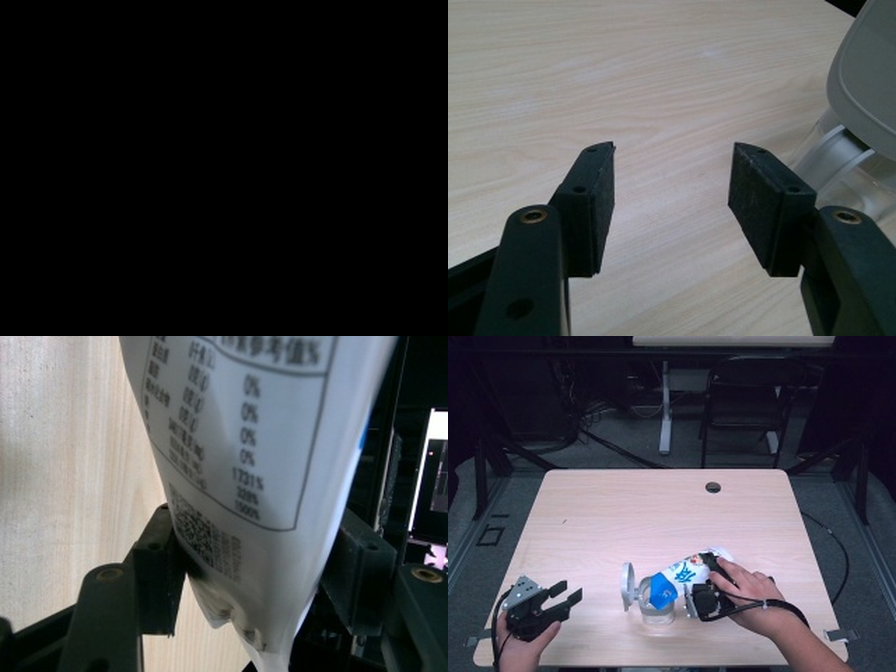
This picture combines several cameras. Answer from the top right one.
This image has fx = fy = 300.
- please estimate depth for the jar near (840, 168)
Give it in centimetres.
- Estimated at 16.9 cm.
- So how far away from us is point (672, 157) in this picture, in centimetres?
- The depth is 25.7 cm.
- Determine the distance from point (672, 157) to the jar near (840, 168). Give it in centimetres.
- Looks like 12.7 cm.
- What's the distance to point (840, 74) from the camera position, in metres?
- 0.162 m from the camera.
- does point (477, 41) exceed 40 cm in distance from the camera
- nope
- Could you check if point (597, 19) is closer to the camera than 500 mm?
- yep
